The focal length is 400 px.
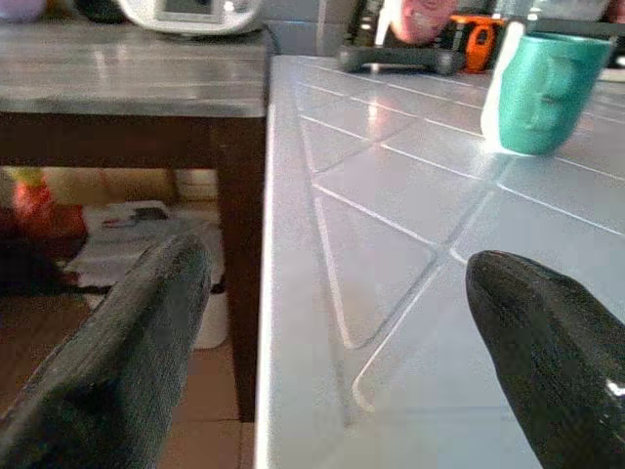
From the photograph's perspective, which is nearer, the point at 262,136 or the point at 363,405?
the point at 363,405

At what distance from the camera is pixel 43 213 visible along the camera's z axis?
100.7 cm

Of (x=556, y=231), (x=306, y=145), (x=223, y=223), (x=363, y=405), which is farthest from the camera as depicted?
(x=223, y=223)

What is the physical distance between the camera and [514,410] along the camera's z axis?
8.0cm

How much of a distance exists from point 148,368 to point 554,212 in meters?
0.26

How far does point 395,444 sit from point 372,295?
0.07m

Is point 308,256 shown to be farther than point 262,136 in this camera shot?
No

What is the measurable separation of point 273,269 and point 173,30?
68.7 centimetres

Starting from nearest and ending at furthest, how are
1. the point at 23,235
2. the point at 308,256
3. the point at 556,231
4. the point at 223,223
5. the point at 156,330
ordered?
the point at 156,330, the point at 308,256, the point at 556,231, the point at 223,223, the point at 23,235

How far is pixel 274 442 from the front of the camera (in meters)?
0.12

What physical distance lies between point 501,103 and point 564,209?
0.390 feet

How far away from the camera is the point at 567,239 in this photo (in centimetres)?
22.6

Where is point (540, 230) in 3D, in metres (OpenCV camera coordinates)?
(0.132, -0.002, 0.233)

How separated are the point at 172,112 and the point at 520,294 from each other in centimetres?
42.3

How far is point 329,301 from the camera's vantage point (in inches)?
6.66

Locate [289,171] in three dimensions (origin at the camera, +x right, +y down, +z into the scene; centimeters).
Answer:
(-2.0, -4.4, 28.2)

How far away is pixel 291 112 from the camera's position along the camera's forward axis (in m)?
0.41

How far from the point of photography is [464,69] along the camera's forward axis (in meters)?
0.65

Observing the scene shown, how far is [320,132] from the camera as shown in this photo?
1.179 feet

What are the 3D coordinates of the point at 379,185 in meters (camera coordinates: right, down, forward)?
(0.043, -0.033, 0.271)

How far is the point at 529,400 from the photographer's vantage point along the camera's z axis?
75 millimetres

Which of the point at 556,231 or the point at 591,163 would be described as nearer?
the point at 556,231

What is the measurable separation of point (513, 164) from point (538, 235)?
111 millimetres
